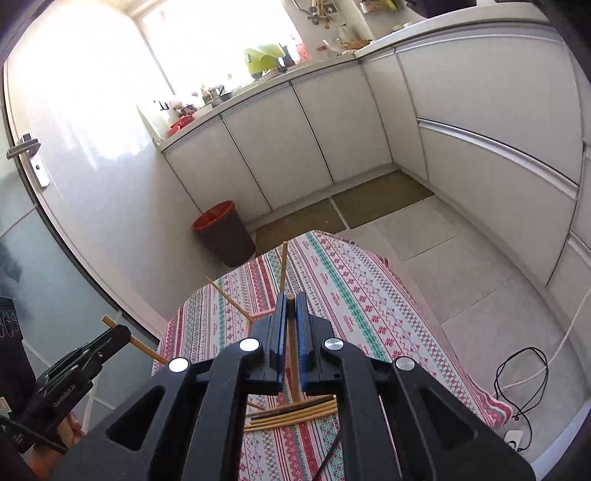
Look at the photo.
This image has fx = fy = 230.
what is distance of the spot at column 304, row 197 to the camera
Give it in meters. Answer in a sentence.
The spot at column 304, row 197 is at a depth of 1.343 meters.
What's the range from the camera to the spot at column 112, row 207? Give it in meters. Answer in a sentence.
In this image, the depth of the spot at column 112, row 207 is roughly 0.629 meters.
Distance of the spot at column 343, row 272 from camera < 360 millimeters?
Nope
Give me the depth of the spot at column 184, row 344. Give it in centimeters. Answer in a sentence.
From where the picture was taken, the spot at column 184, row 344 is about 53.9 centimeters away.
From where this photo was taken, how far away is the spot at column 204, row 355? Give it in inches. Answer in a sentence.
The z-distance from the camera to the spot at column 204, row 355 is 19.0 inches.
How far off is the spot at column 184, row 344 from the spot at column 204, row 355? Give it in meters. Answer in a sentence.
The spot at column 204, row 355 and the spot at column 184, row 344 are 0.099 meters apart.
